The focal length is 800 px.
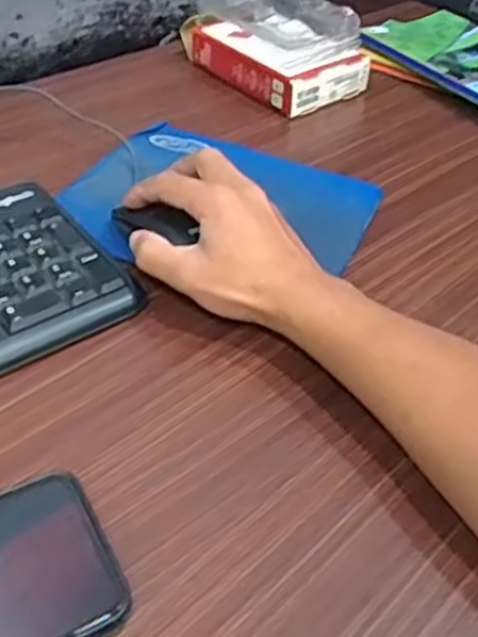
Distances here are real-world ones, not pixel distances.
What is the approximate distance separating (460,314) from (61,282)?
255 millimetres

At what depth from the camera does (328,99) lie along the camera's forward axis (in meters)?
0.723

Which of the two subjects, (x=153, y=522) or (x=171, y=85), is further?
(x=171, y=85)

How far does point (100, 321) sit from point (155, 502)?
12.2cm

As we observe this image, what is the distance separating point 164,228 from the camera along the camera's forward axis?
50.8 centimetres

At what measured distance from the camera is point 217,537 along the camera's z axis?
0.394 meters

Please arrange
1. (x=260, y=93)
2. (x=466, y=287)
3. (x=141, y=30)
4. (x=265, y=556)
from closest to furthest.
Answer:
1. (x=265, y=556)
2. (x=466, y=287)
3. (x=260, y=93)
4. (x=141, y=30)

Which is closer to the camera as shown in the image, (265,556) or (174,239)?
(265,556)

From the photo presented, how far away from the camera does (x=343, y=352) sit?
1.404ft

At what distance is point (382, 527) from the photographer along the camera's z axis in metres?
0.402

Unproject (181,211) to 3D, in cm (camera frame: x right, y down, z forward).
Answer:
(-3.5, -6.7, 49.6)

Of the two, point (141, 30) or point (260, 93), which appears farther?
point (141, 30)

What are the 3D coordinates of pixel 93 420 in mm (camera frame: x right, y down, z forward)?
(-74, 50, 430)

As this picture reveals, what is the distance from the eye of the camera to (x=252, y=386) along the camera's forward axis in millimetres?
463

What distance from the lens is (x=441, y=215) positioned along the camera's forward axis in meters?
0.598

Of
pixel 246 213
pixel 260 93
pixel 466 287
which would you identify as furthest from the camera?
pixel 260 93

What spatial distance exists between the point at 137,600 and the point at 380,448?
0.141 metres

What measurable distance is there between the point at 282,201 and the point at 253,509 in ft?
0.895

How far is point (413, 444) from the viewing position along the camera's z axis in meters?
0.402

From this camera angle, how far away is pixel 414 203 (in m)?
0.607

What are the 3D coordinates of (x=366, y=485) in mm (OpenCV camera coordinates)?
(65, 82, 419)

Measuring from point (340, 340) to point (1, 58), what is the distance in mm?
485

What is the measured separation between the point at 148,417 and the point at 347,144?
36.8cm
